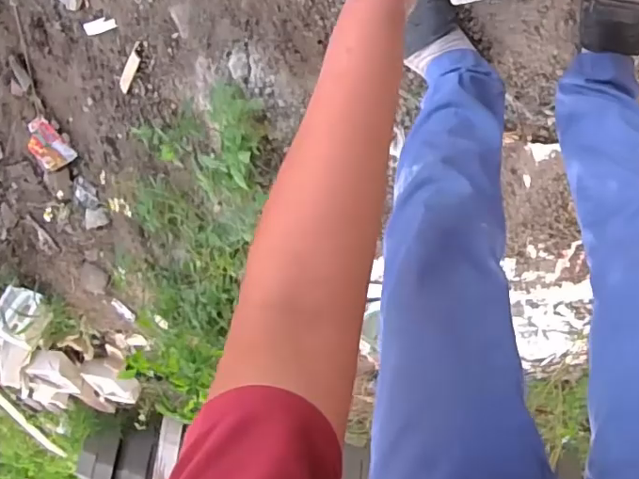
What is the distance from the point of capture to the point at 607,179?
0.619m

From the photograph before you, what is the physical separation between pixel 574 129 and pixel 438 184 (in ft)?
0.884

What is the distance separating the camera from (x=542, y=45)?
814 mm

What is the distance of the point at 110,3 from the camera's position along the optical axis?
1138 millimetres

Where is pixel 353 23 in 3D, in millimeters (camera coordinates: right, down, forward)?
(20, -156, 405)

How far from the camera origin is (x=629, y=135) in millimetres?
648

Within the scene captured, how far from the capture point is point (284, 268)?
13.47 inches

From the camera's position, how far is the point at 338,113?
0.380 metres

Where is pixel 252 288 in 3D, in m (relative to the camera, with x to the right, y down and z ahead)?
(-0.042, 0.030, 0.352)

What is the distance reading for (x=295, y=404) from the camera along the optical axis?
0.287 meters

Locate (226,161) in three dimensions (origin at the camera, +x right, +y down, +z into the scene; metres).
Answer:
(-0.160, -0.123, 0.969)

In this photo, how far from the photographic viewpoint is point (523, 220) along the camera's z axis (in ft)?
3.579

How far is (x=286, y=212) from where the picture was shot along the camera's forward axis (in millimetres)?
357
